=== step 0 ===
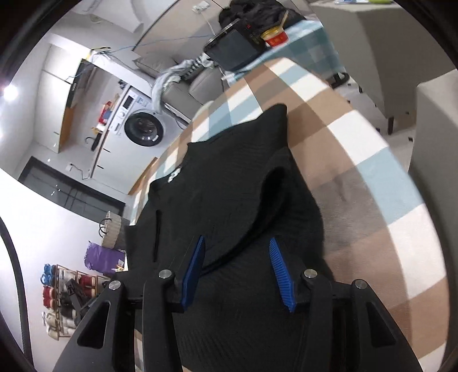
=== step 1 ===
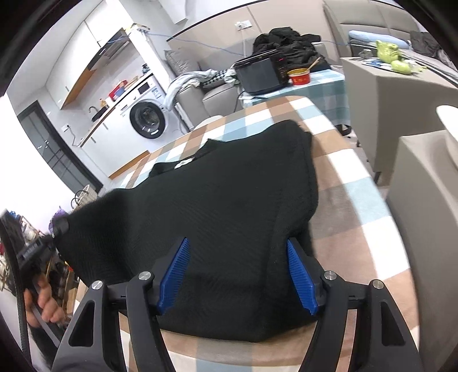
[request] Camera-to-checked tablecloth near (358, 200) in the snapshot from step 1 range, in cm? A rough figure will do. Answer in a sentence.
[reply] The z-distance from the camera to the checked tablecloth near (358, 200) in the snapshot from step 1 is 16 centimeters.
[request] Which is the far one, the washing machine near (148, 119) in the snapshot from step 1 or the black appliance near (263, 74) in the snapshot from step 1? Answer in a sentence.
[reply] Between the washing machine near (148, 119) in the snapshot from step 1 and the black appliance near (263, 74) in the snapshot from step 1, the more distant from the lens is the washing machine.
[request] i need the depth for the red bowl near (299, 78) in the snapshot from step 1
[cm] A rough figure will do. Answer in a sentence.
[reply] The red bowl near (299, 78) in the snapshot from step 1 lies at roughly 70 centimeters from the camera.
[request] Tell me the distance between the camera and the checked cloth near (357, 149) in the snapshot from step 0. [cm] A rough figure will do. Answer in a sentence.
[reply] Looking through the camera, the checked cloth near (357, 149) in the snapshot from step 0 is about 13 centimeters away.
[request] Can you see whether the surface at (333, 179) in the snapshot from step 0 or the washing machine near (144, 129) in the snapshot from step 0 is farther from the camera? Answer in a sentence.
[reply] When the surface at (333, 179) in the snapshot from step 0 and the washing machine near (144, 129) in the snapshot from step 0 are compared by camera distance, the farther is the washing machine near (144, 129) in the snapshot from step 0.
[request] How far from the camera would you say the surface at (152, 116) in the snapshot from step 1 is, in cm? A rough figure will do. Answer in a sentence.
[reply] Judging by eye, the surface at (152, 116) in the snapshot from step 1 is 168 centimeters from the camera.
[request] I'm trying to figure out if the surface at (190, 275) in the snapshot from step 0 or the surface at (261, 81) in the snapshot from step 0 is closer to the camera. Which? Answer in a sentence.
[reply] Of the surface at (190, 275) in the snapshot from step 0 and the surface at (261, 81) in the snapshot from step 0, the one in front from the camera's view is the surface at (190, 275) in the snapshot from step 0.
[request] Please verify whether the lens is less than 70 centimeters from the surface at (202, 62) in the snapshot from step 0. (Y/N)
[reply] N.
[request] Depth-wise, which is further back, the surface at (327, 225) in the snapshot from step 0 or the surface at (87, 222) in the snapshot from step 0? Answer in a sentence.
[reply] Of the surface at (327, 225) in the snapshot from step 0 and the surface at (87, 222) in the snapshot from step 0, the one farther from the camera is the surface at (87, 222) in the snapshot from step 0.
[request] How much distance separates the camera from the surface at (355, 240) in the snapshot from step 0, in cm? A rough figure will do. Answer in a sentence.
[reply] The surface at (355, 240) in the snapshot from step 0 lies at roughly 11 centimeters from the camera.
